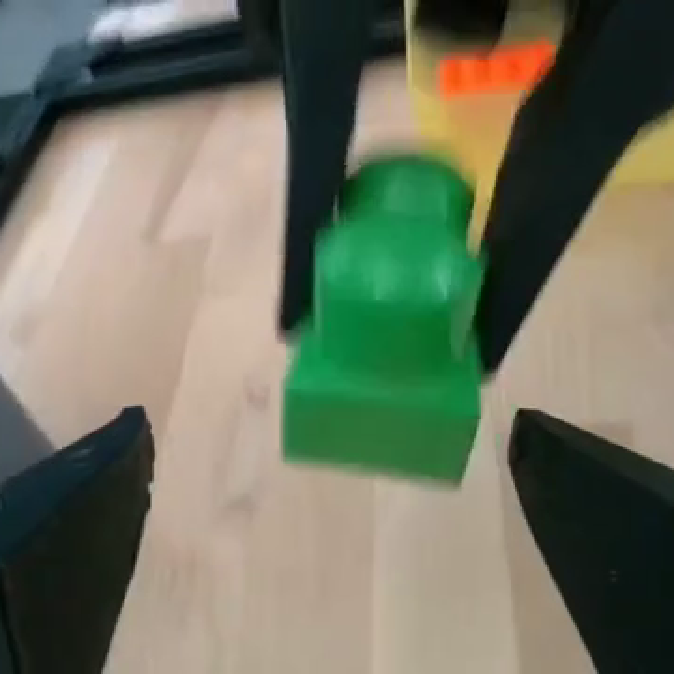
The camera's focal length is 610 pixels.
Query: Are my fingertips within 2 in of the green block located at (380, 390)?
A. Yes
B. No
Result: A. Yes
